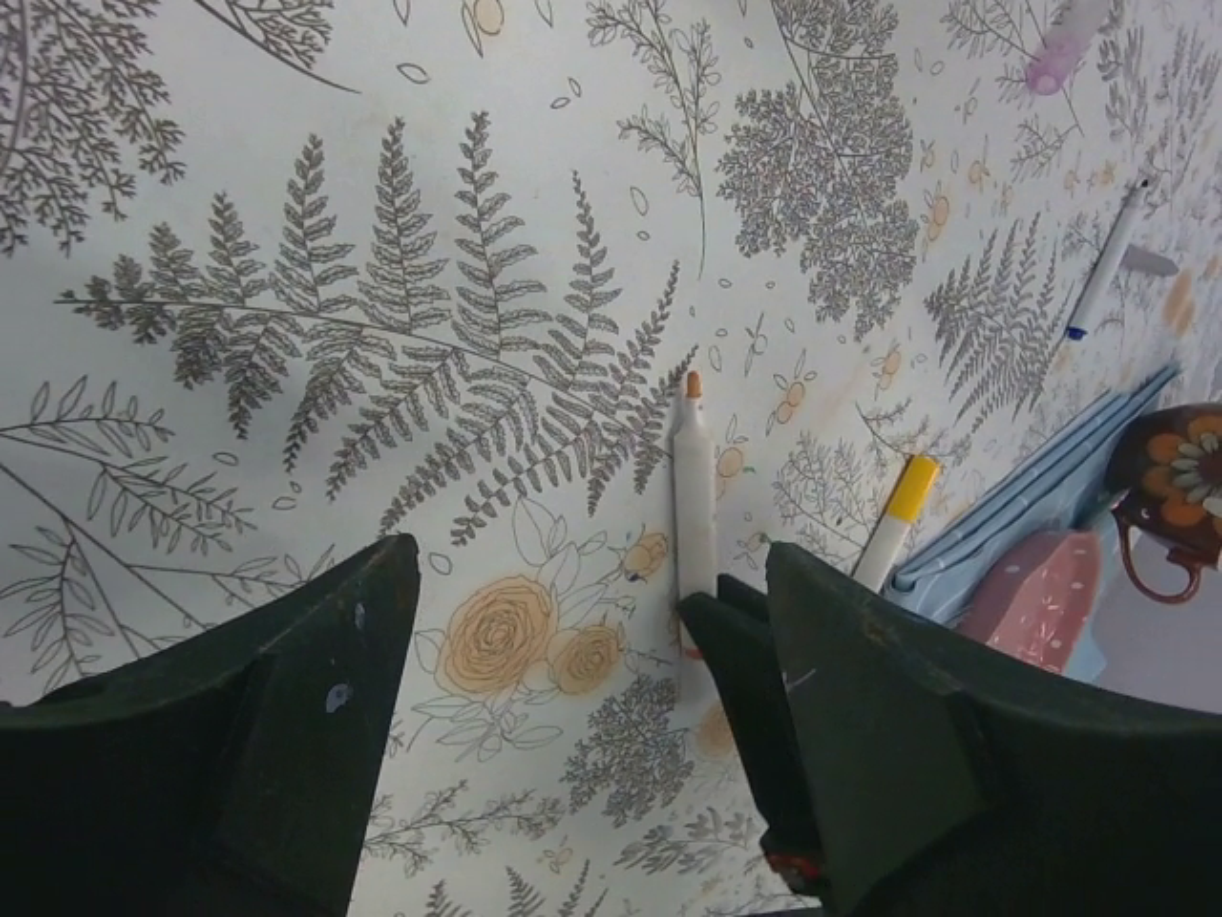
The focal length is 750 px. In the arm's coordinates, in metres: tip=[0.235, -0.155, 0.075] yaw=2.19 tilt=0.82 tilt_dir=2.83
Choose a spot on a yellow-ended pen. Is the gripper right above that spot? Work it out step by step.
Yellow-ended pen: pixel (875, 562)
Spot straight below the gripper: (444, 466)
Offset right in the picture ≈ 0.207 m
Offset up in the picture ≈ -0.103 m
Picture right, in the arm's axes = (cos(yaw), sin(yaw)) = (cos(2.19), sin(2.19)) = (-0.580, 0.814)
Picture up, in the arm's axes = (-sin(yaw), cos(yaw)) = (-0.814, -0.580)
Move = offset right × picture right + offset up × picture up = 0.207 × (-0.580, 0.814) + (-0.103) × (-0.814, -0.580) = (-0.036, 0.228) m
Goal = tip + move = (0.235, -0.155) + (-0.036, 0.228) = (0.199, 0.073) m
Distance to move = √((-0.036)² + 0.228²) = 0.231 m
Lined up (within 0.02 m)? 0.231 ≥ 0.02, so no
